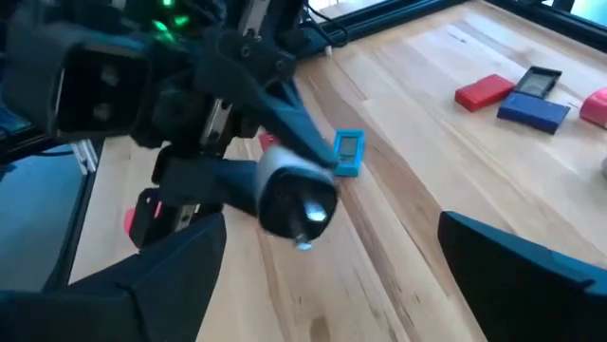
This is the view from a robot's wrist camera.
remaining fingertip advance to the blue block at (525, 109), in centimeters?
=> roughly 25.7cm
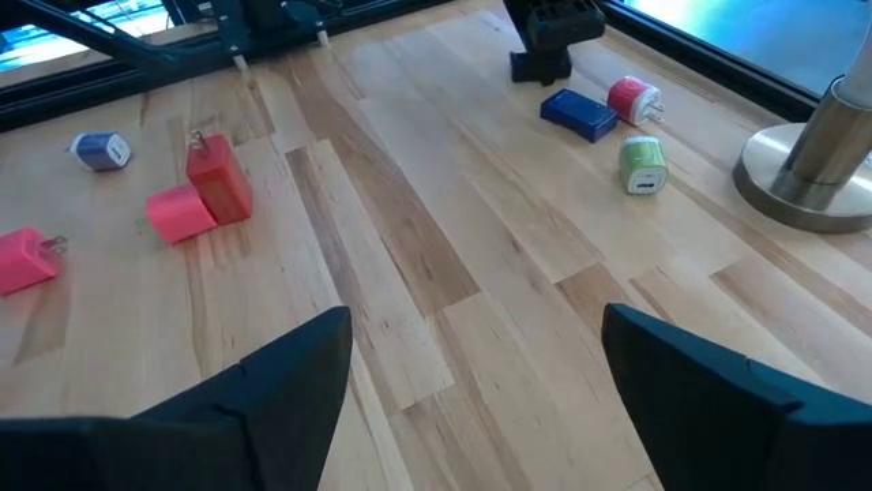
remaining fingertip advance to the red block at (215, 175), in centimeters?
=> roughly 23.1cm
